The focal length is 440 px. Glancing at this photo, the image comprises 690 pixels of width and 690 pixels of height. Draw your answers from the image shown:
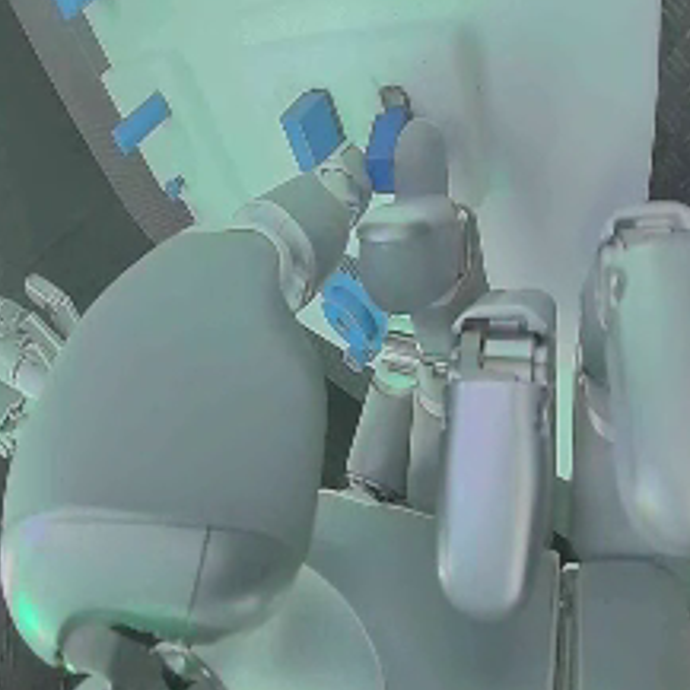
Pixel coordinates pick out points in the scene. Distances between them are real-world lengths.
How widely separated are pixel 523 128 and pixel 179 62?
0.629 feet

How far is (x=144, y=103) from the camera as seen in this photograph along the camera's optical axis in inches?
9.03

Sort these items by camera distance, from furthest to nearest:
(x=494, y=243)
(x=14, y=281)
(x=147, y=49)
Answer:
(x=14, y=281), (x=147, y=49), (x=494, y=243)

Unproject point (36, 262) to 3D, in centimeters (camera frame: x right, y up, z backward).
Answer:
(-83.3, 15.0, -97.8)

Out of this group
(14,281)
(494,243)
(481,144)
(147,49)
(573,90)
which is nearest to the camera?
(573,90)

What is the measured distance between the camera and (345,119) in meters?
0.149

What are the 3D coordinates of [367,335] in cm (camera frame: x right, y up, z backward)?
(1.3, 0.4, -24.7)

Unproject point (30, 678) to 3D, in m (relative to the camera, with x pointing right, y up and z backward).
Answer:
(-0.773, -0.717, -0.825)

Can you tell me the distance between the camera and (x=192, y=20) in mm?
179

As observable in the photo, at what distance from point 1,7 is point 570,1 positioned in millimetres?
1199

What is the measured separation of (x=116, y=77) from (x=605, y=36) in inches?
12.99

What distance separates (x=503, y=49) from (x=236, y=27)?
0.120 meters

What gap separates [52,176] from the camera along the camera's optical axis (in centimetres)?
94.4

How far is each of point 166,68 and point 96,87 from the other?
0.811 feet

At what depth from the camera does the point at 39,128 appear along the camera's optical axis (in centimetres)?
87.3

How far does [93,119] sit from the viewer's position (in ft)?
1.523

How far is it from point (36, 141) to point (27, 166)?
0.193 feet

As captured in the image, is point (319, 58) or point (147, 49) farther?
point (147, 49)

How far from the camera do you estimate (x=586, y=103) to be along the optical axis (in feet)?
0.307

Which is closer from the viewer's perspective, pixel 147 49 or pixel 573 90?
pixel 573 90

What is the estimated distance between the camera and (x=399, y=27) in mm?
110

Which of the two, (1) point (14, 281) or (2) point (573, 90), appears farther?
(1) point (14, 281)

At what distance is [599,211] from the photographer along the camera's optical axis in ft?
0.369
